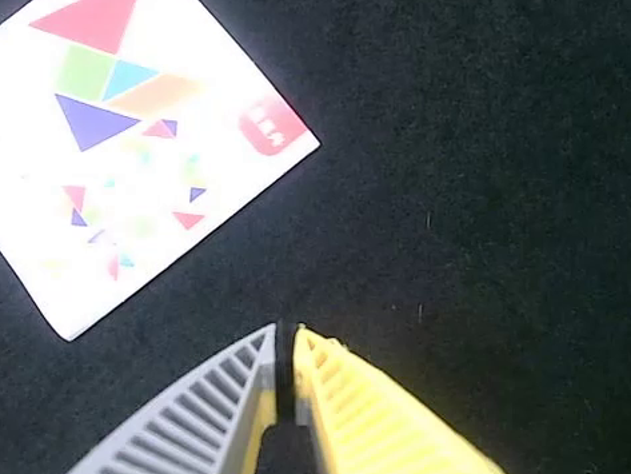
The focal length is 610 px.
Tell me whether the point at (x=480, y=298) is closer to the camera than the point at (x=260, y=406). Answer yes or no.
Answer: No
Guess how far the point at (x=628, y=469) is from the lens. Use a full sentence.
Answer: The distance between the camera and the point at (x=628, y=469) comes out to 17.7 cm.
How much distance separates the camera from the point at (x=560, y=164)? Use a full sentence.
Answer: From the lens, the point at (x=560, y=164) is about 19.2 cm away.
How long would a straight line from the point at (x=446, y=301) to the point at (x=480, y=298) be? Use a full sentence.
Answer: The Euclidean distance from the point at (x=446, y=301) to the point at (x=480, y=298) measures 1.1 cm.
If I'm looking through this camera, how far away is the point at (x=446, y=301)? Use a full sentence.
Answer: From where the picture was taken, the point at (x=446, y=301) is about 18.6 cm away.
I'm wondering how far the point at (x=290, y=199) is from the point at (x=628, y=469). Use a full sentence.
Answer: The distance of the point at (x=628, y=469) from the point at (x=290, y=199) is about 12.9 cm.
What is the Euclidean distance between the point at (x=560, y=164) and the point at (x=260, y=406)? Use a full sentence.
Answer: The 3D distance between the point at (x=560, y=164) and the point at (x=260, y=406) comes to 12.7 cm.
